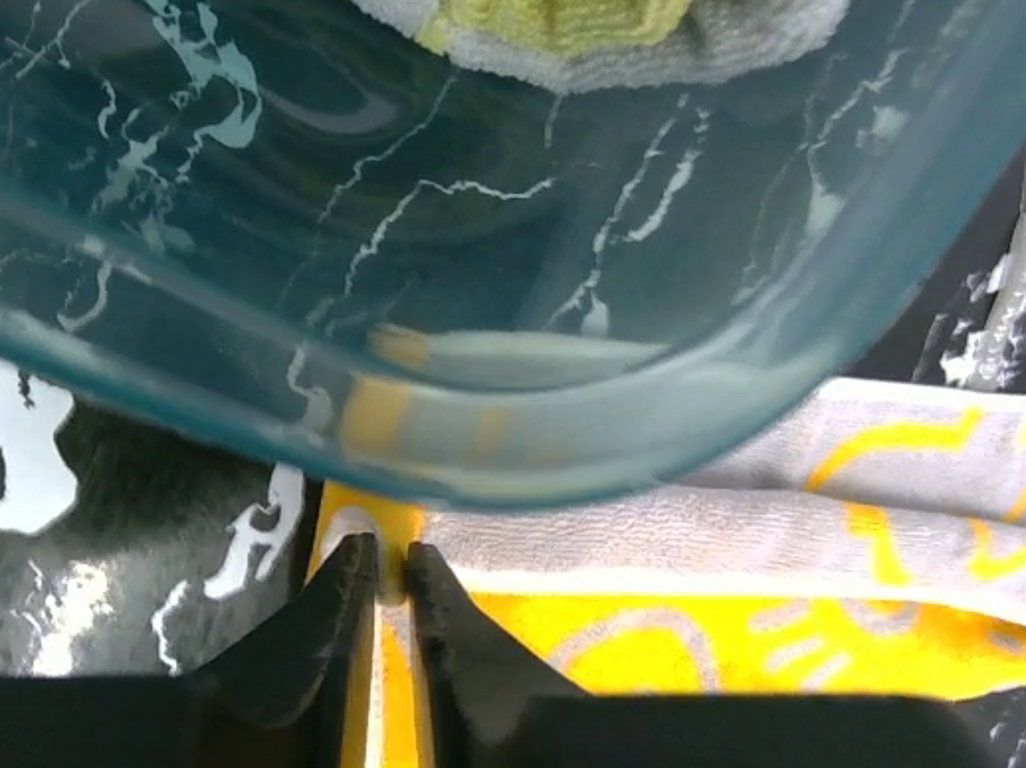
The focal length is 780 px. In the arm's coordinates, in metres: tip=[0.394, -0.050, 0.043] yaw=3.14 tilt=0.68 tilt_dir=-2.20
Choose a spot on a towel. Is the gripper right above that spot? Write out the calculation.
Towel: at (739, 26)
Going straight down, the gripper lands at: (351, 526)
Gap right in the picture ≈ 0.047 m
Gap up in the picture ≈ 0.093 m
Picture right, in the arm's axes = (cos(yaw), sin(yaw)) = (cos(3.14), sin(3.14)) = (-1.000, 0.002)
Picture up, in the arm's axes = (-sin(yaw), cos(yaw)) = (-0.002, -1.000)
Move = gap right * picture right + gap up * picture up = 0.047 * (-1.000, 0.002) + 0.093 * (-0.002, -1.000) = (-0.047, -0.093) m
Goal = tip + move = (0.394, -0.050) + (-0.047, -0.093) = (0.347, -0.143) m
Distance to move = sqrt((-0.047)^2 + (-0.093)^2) = 0.104 m
Lined up (within 0.02 m)? 0.104 >= 0.02, so no
